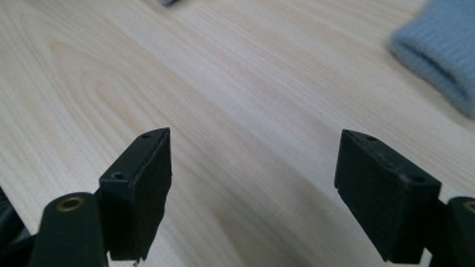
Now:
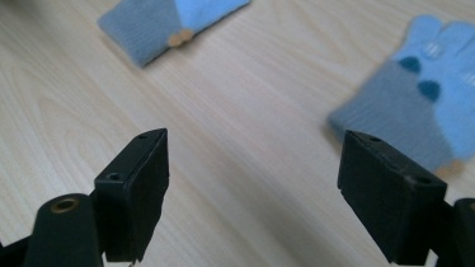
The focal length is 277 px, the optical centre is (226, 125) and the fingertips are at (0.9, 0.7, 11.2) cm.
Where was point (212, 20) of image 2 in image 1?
out of view
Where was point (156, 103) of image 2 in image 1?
[186, 40]
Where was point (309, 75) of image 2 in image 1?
[358, 3]
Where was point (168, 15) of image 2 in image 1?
out of view
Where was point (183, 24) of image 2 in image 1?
out of view
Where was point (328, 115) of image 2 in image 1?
[390, 35]
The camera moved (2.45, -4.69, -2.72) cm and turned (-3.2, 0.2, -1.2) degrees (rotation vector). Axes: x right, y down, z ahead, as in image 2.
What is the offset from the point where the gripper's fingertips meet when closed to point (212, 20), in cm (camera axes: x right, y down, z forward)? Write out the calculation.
Match in image 1: out of view, so can't triangulate
Estimated depth ≈ 20.6 cm
Right of the camera = (x - centre x) · depth / focal length = (212 - 226) · 20.6 / 277 = -1.0 cm
Down from the camera = (y - centre y) · depth / focal length = (20 - 125) · 20.6 / 277 = -7.8 cm
Offset = (right, down, depth) - fingertips = (-1.0, -7.8, 20.6) - (0.9, 0.7, 11.2) = (-1.9, -8.5, 9.4) cm
Between the fingers? no
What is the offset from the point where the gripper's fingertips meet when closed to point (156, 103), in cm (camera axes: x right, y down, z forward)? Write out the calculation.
Match in image 1: (186, 40)
Lens distortion: small
Corrected for the turn = (186, 40) rotated by (3.2, -0.2, 1.2) degrees = (186, 22)
Shift in y = 22 - 103 = -81 px
Pixels from centre = 22 - 125 = -103 px
Depth = (focal length · move down - pixels from centre · move ahead) / shift = (277 · (-4.69) - (-103) · (-2.72)) / (-81) = (-1299.13 - 280.16) / (-81) = -1579.29 / (-81) = 19.5 cm
Right of the camera = (x - centre x) · depth / focal length = (156 - 226) · 19.5 / 277 = -4.9 cm
Down from the camera = (y - centre y) · depth / focal length = (103 - 125) · 19.5 / 277 = -1.5 cm
Offset = (right, down, depth) - fingertips = (-4.9, -1.5, 19.5) - (0.9, 0.7, 11.2) = (-5.8, -2.2, 8.3) cm
Between the fingers? no
